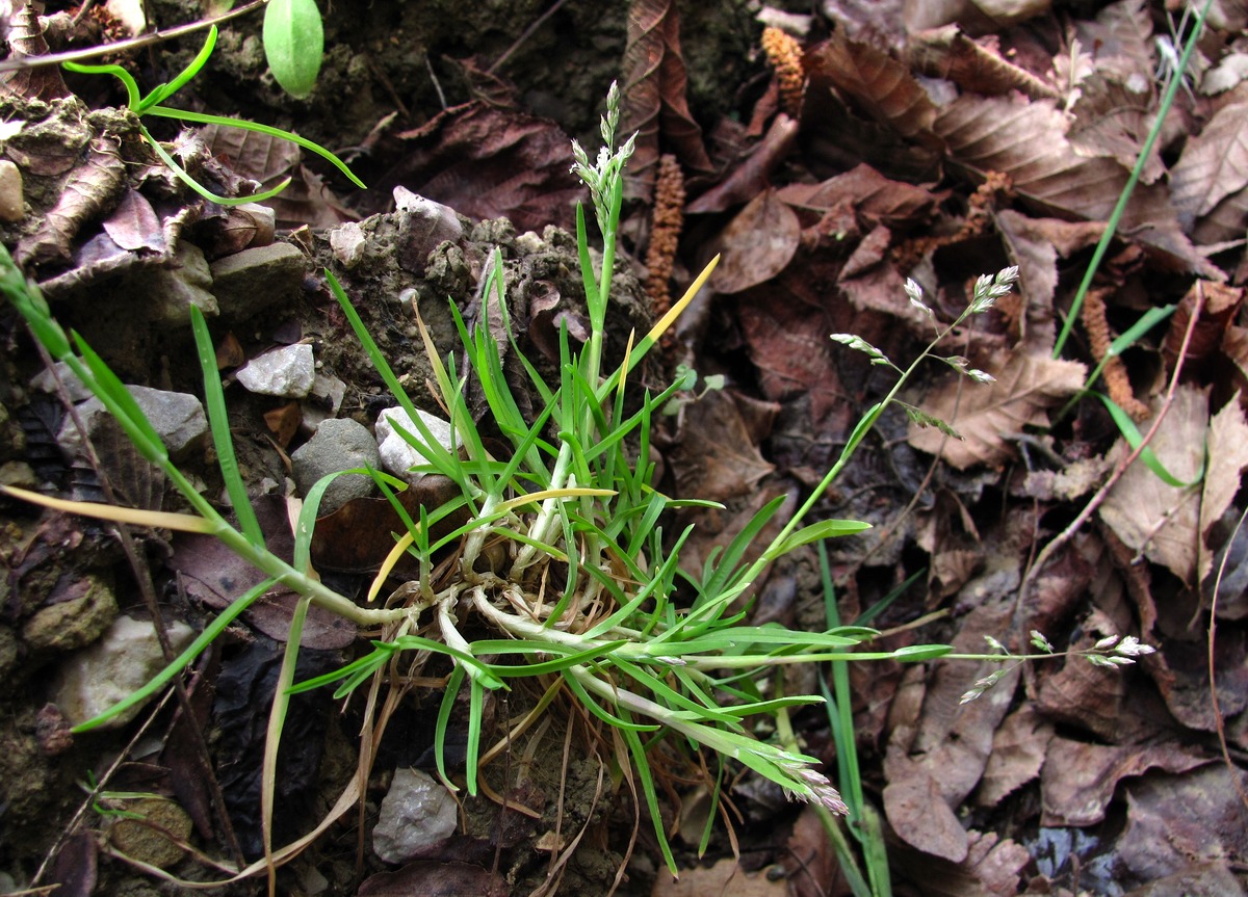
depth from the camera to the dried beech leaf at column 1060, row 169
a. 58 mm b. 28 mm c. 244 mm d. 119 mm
c

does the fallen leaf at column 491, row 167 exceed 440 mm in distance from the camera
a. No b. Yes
a

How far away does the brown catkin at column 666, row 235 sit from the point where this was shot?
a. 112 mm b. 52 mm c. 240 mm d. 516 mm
c

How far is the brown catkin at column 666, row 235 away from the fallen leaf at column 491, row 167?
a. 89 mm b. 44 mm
b

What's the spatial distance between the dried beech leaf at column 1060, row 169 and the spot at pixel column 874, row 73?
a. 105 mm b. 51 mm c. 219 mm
b

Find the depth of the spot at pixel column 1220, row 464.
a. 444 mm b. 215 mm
b

